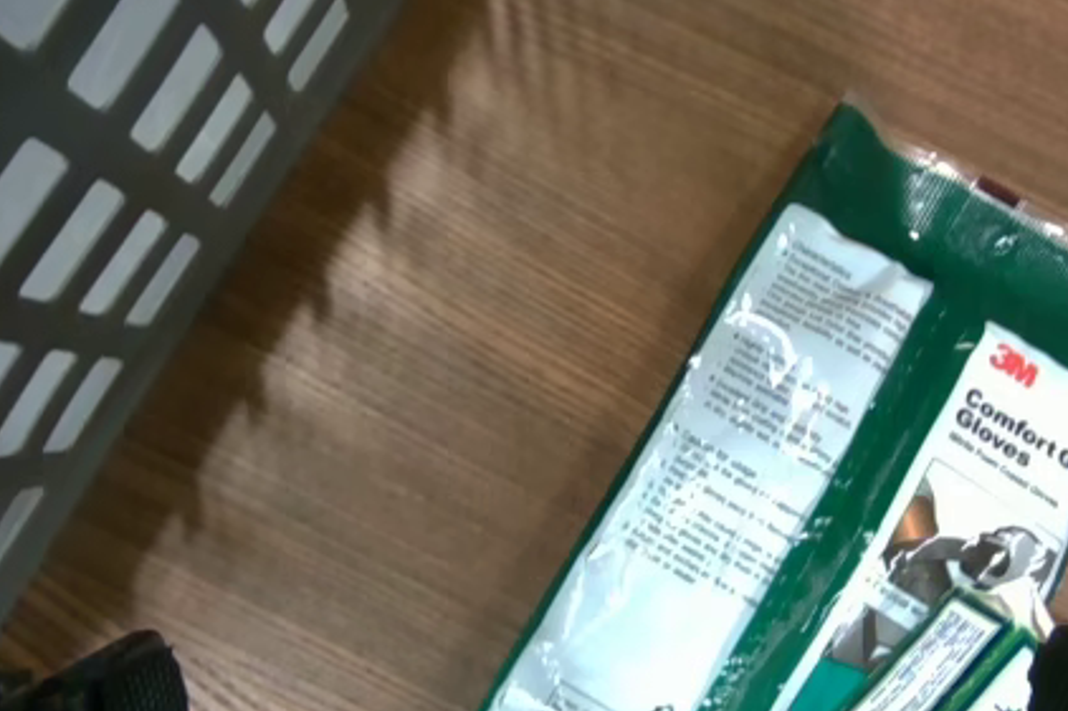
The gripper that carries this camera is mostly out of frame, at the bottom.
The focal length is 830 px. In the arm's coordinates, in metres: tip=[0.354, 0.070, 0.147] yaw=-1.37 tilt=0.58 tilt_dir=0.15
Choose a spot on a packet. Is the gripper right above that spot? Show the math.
Packet: at (752, 449)
Spot straight below the gripper: (593, 565)
Gap right in the picture ≈ 0.046 m
Gap up in the picture ≈ 0.034 m
Picture right, in the arm's axes = (cos(yaw), sin(yaw)) = (cos(-1.37), sin(-1.37)) = (0.199, -0.980)
Picture up, in the arm's axes = (-sin(yaw), cos(yaw)) = (0.980, 0.199)
Move = gap right × picture right + gap up × picture up = 0.046 × (0.199, -0.980) + 0.034 × (0.980, 0.199) = (0.042, -0.038) m
Goal = tip + move = (0.354, 0.070) + (0.042, -0.038) = (0.396, 0.032) m
Distance to move = √(0.042² + (-0.038)²) = 0.057 m
Lined up (within 0.02 m)? 0.057 ≥ 0.02, so no
